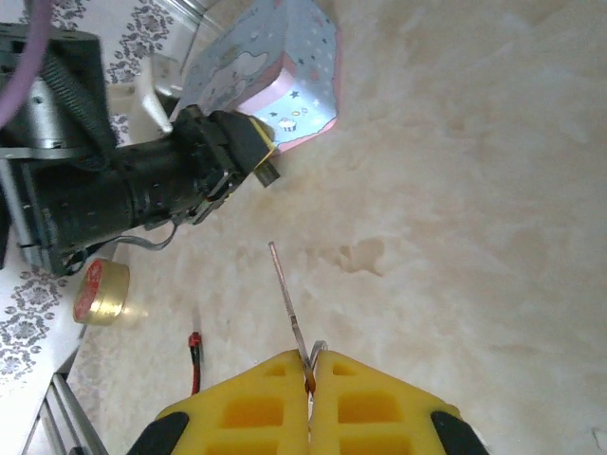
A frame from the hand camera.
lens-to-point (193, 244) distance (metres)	0.450
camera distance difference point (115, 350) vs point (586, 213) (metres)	0.329
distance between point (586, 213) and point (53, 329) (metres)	0.767
